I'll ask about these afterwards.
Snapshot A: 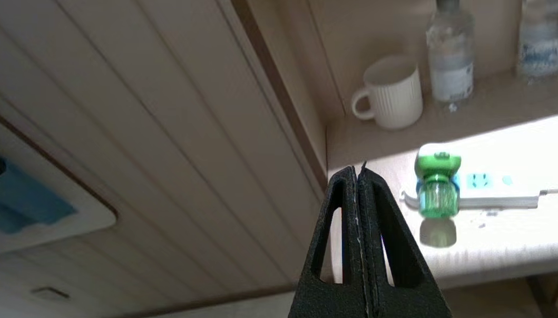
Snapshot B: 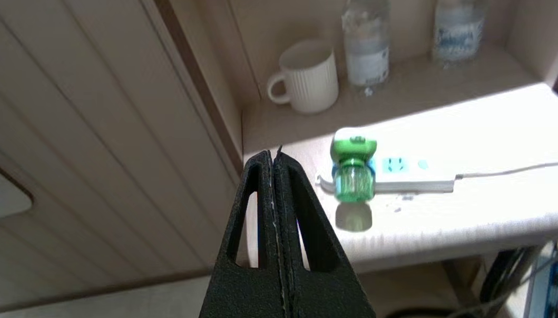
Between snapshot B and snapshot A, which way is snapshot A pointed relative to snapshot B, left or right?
left
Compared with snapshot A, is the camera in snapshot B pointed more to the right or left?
right
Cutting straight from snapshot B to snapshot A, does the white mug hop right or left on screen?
right
